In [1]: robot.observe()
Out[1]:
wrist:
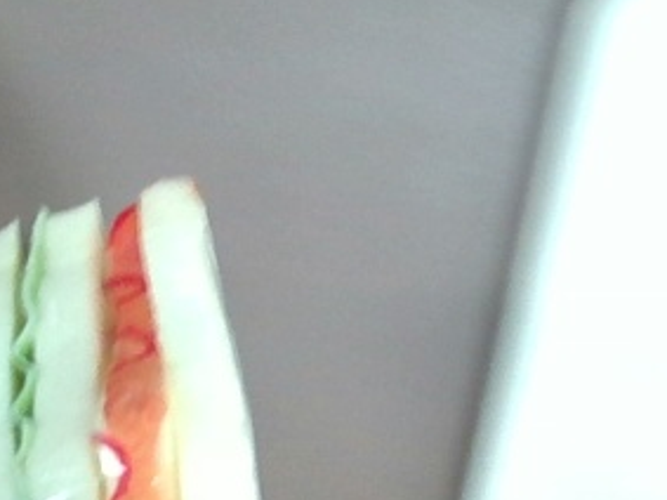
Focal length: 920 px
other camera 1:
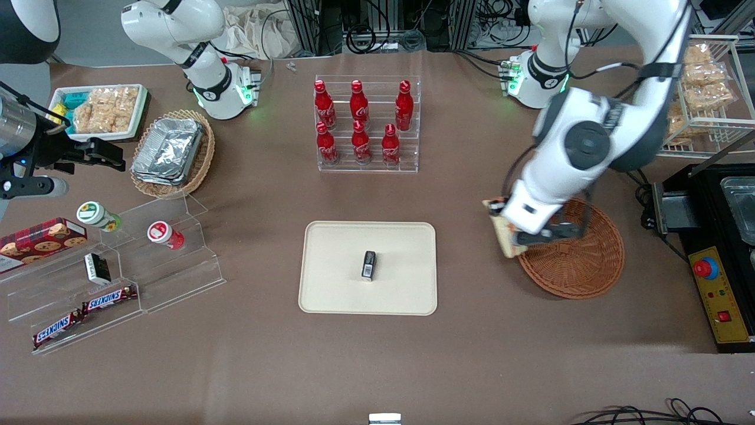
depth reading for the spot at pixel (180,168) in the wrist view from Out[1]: 15 in.
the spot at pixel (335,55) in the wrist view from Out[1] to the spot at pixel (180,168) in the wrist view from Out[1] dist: 3 in.
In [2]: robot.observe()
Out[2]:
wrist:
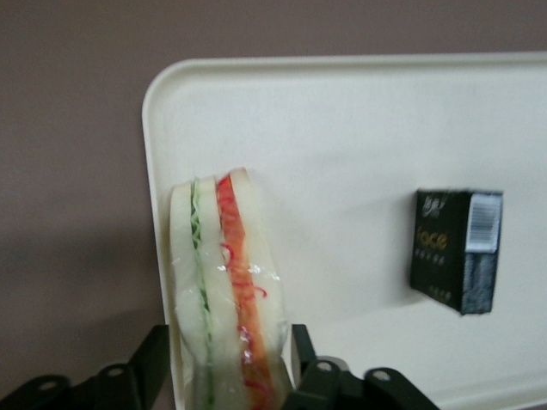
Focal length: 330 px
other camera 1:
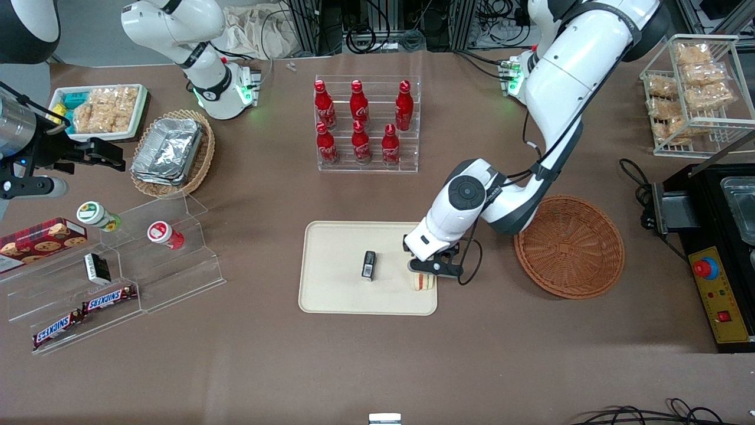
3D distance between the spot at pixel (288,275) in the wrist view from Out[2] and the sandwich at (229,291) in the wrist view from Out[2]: 3 in.
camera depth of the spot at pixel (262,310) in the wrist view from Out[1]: 15 in.
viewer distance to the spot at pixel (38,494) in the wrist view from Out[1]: 5 in.
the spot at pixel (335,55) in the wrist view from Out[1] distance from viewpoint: 15 in.
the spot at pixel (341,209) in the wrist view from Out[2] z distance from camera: 9 in.
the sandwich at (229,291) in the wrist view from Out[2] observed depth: 6 in.
